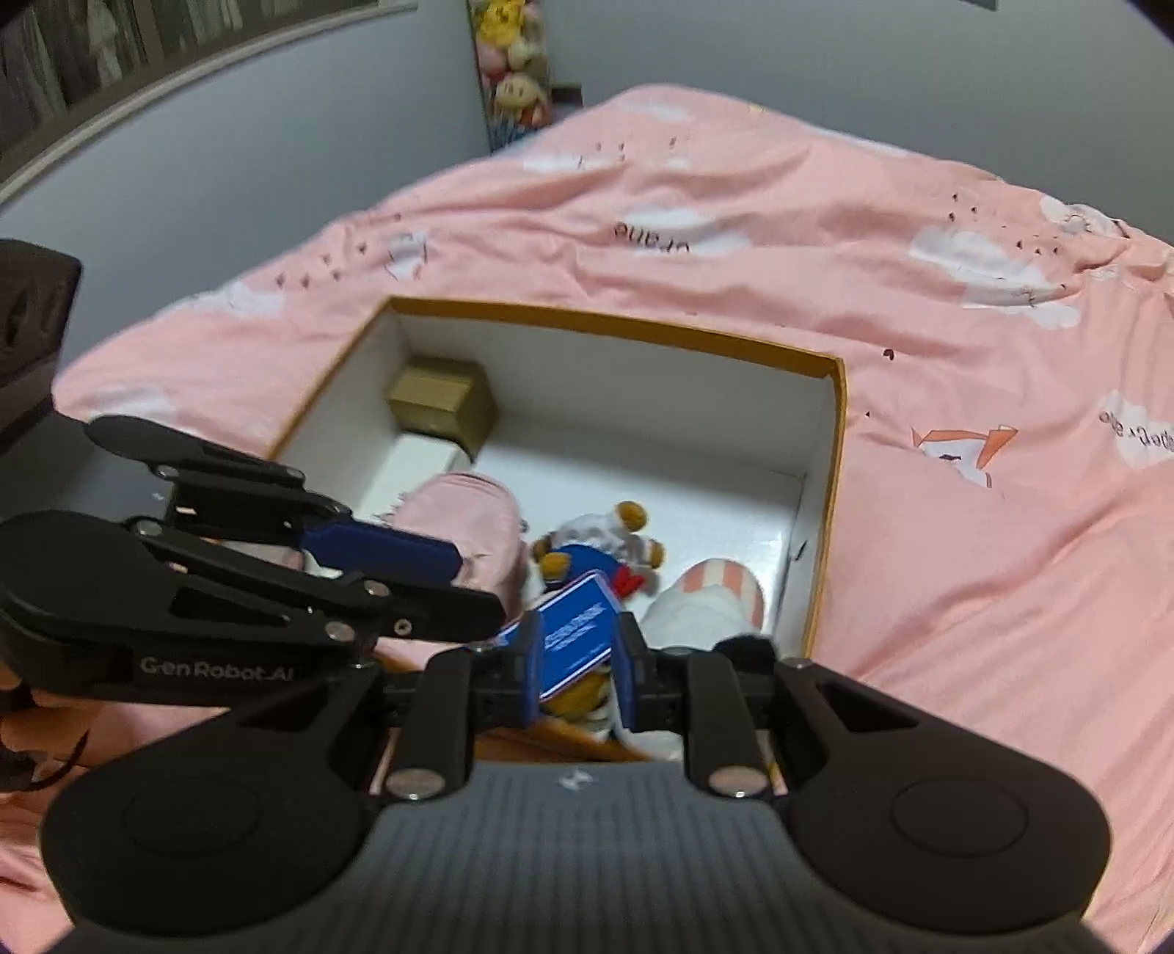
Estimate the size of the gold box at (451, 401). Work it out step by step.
Actual span ~ 8.2 cm
Edge pixels: (397, 378), (496, 420)
Span in pixels = sqrt((496 - 397)**2 + (420 - 378)**2) = 108 px
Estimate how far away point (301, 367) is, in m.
0.381
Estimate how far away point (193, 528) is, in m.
0.144
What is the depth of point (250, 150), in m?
1.112
